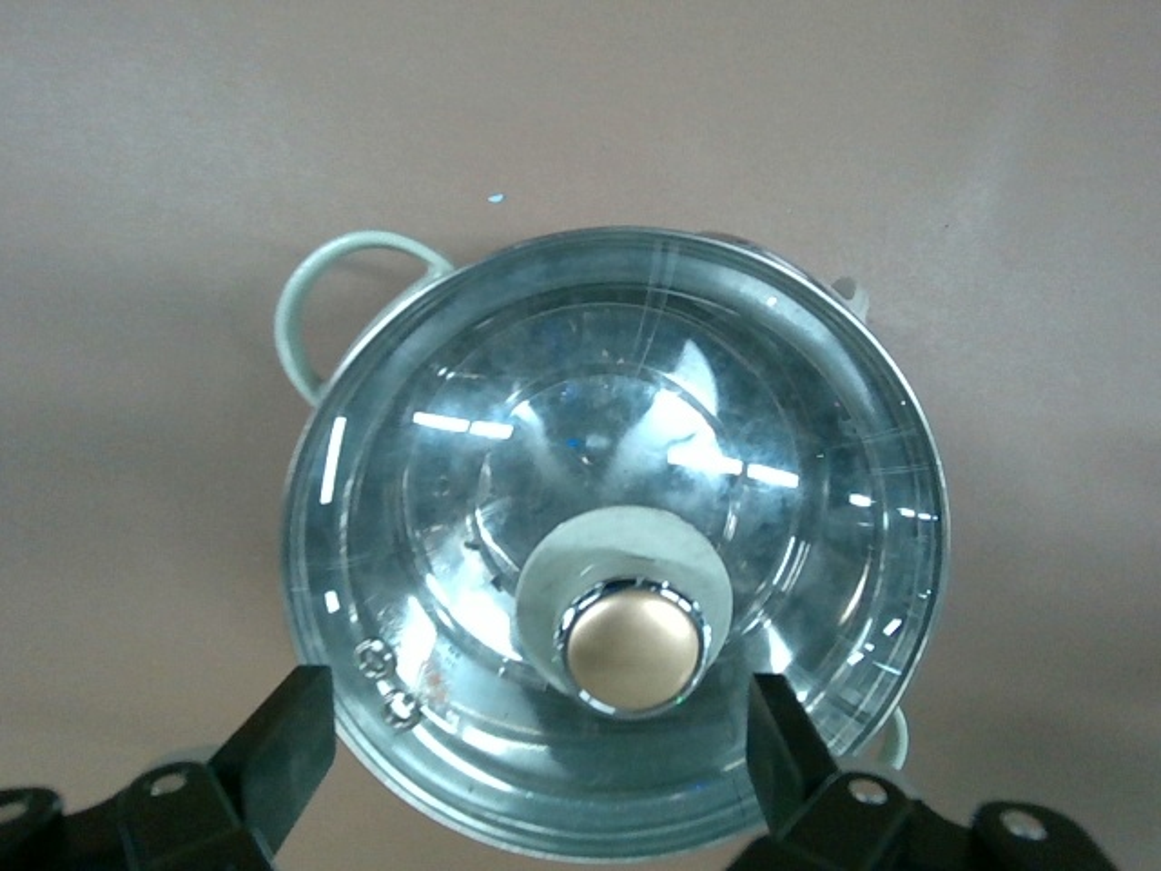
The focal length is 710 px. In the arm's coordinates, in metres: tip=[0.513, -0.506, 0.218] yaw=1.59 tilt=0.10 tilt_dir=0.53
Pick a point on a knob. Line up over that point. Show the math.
Knob: pixel (634, 646)
Where the gripper would land: (544, 625)
Gap right in the picture ≈ 0.025 m
Gap up in the picture ≈ 0.000 m
Picture right, in the arm's axes = (cos(yaw), sin(yaw)) = (cos(1.59), sin(1.59)) = (-0.019, 1.000)
Picture up, in the arm's axes = (-sin(yaw), cos(yaw)) = (-1.000, -0.019)
Move = gap right · picture right + gap up · picture up = 0.025 · (-0.019, 1.000) + 0.000 · (-1.000, -0.019) = (0.000, 0.025) m
Goal = tip + move = (0.513, -0.506) + (0.000, 0.025) = (0.513, -0.481) m
Distance to move = √(0.000² + 0.025²) = 0.025 m
Lined up to begin with (within 0.02 m)? 0.025 ≥ 0.02, so no
